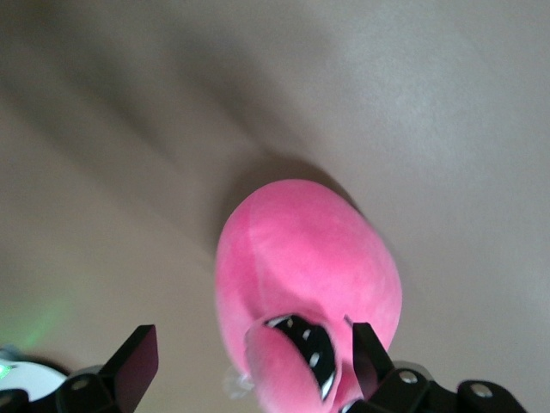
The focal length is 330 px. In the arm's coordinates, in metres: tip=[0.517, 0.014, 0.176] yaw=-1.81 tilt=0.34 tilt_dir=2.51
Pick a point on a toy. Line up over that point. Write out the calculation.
Toy: pixel (304, 267)
Going straight down, the gripper lands at: (275, 246)
Offset right in the picture ≈ 0.021 m
Offset up in the picture ≈ -0.010 m
Picture right, in the arm's axes = (cos(yaw), sin(yaw)) = (cos(-1.81), sin(-1.81)) = (-0.237, -0.972)
Picture up, in the arm's axes = (-sin(yaw), cos(yaw)) = (0.972, -0.237)
Move = offset right × picture right + offset up × picture up = 0.021 × (-0.237, -0.972) + (-0.010) × (0.972, -0.237) = (-0.015, -0.018) m
Target = tip + move = (0.517, 0.014) + (-0.015, -0.018) = (0.502, -0.004) m
Length of the move = √((-0.015)² + (-0.018)²) = 0.023 m
Lined up before the move (within 0.02 m)? 0.023 ≥ 0.02, so no
